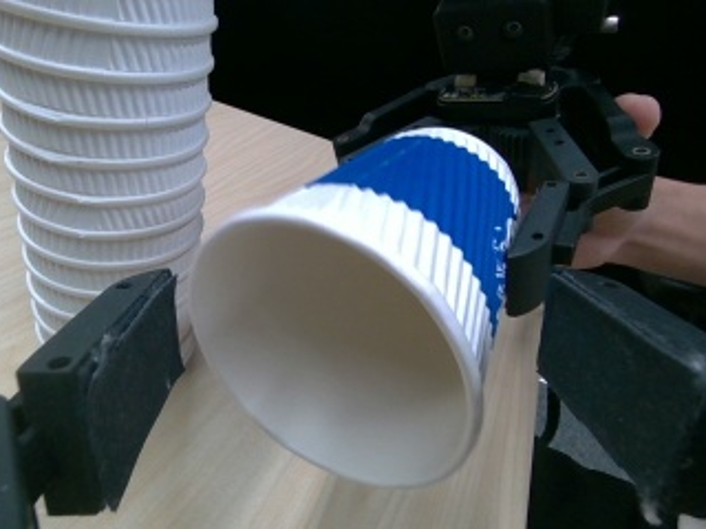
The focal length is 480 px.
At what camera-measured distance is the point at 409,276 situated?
0.086m

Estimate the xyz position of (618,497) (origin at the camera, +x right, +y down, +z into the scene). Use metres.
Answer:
(0.159, 0.140, 0.300)

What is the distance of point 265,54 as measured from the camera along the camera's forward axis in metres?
0.770

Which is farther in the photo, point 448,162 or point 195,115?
point 195,115

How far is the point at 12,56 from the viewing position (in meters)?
0.144

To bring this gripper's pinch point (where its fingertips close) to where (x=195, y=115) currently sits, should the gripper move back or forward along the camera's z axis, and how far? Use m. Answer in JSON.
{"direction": "forward", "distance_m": 0.064}

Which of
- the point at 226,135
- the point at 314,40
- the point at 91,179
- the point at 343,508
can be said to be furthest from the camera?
the point at 314,40

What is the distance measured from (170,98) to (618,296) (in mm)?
152

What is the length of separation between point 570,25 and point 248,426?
0.218 m

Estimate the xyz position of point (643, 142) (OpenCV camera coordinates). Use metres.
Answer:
(0.092, -0.039, 0.160)

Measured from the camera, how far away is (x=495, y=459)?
0.823ft

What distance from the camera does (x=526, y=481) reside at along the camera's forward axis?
24.5cm

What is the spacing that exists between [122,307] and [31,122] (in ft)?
0.400

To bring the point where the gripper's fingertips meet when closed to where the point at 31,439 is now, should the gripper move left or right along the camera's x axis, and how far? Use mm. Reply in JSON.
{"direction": "left", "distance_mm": 42}

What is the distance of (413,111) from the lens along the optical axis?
214mm

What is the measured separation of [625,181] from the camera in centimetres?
15.5

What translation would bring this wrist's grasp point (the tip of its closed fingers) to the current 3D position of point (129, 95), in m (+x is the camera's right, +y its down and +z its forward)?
(-0.076, -0.064, 0.041)

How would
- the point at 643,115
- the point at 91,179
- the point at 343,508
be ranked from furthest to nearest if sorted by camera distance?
the point at 343,508 → the point at 643,115 → the point at 91,179

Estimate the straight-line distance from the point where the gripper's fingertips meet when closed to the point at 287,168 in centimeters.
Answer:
40.6

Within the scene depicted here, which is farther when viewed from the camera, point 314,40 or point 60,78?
point 314,40

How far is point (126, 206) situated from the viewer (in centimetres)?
17.3

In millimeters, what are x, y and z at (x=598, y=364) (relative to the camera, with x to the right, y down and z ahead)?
(36, 15, 74)

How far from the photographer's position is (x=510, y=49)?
0.190 meters

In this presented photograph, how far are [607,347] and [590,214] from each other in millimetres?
93

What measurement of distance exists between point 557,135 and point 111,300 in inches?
6.13

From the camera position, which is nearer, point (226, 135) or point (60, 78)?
point (60, 78)

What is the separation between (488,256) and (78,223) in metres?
0.148
